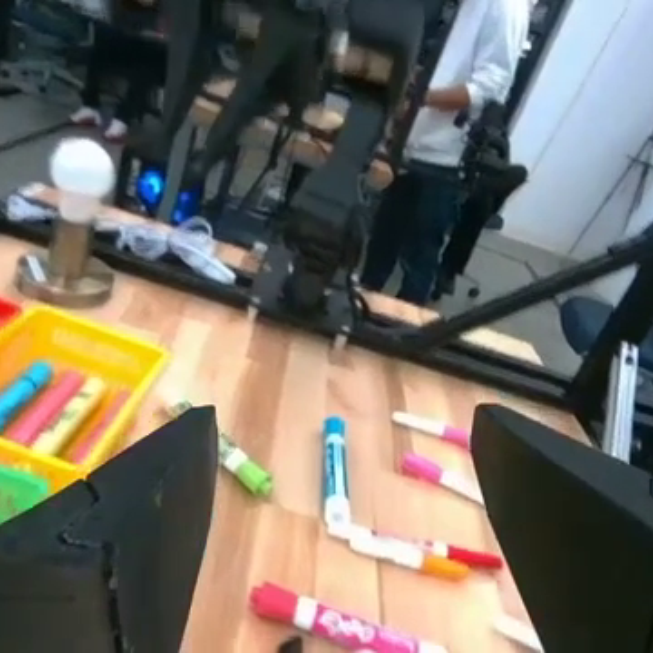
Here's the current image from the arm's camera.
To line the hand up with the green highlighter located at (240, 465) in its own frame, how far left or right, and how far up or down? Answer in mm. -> Shift 54 mm to the left and 188 mm down.
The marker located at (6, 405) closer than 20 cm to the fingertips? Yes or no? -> No
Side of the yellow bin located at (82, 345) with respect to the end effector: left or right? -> For the yellow bin located at (82, 345), it's left.
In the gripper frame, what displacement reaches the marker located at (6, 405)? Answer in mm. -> The fingertips will meet the marker located at (6, 405) after a gripper-frame move of 216 mm to the left, 133 mm down and 271 mm forward.
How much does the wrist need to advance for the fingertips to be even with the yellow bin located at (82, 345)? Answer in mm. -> About 338 mm along the axis.
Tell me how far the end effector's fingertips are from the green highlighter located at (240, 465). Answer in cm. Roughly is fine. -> Approximately 34 cm.
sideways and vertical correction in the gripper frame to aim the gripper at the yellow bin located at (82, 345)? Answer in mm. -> The in-plane displacement from the gripper axis to the yellow bin located at (82, 345) amounts to 183 mm to the left and 114 mm down.
